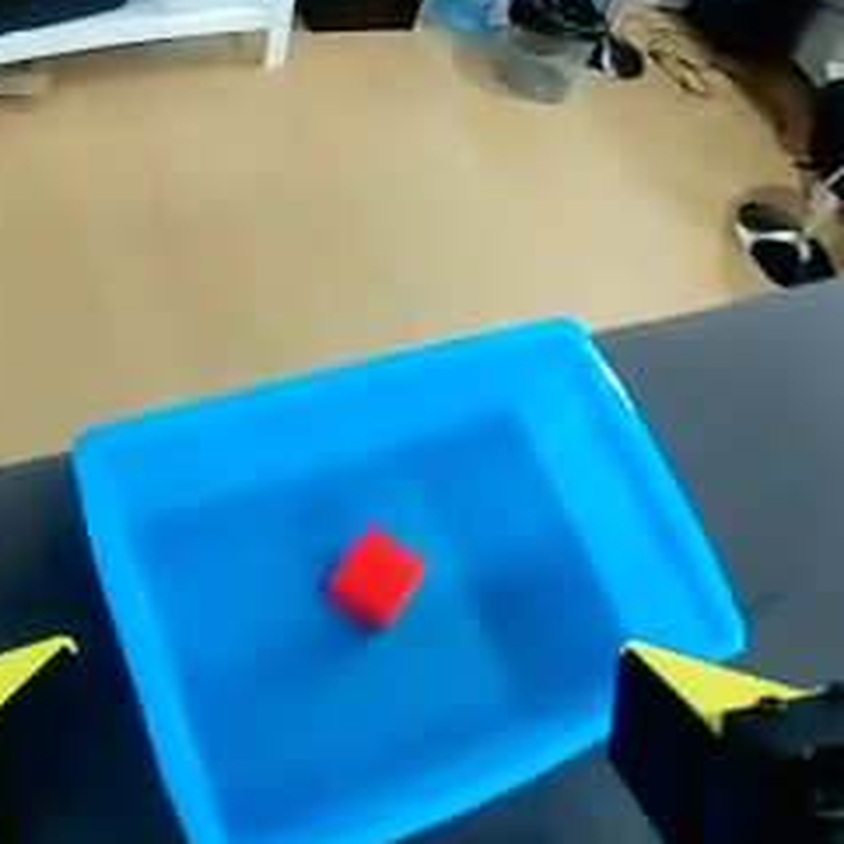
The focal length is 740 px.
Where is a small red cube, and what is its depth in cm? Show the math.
Location: (376, 579)
Edge pixels: (353, 615), (400, 545)
Size in the image = √((400 - 353)² + (615 - 545)²) = 84 px
Physical size ≈ 3.4 cm
Distance from the camera = focal length · physical size / size in the image = 740 · 3.4 / 84 = 30.0 cm
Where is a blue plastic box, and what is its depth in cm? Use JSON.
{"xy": [316, 737], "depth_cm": 27.5}
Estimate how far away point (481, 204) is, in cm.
156.7
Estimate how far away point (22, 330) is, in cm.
119.4
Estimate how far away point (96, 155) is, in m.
1.43
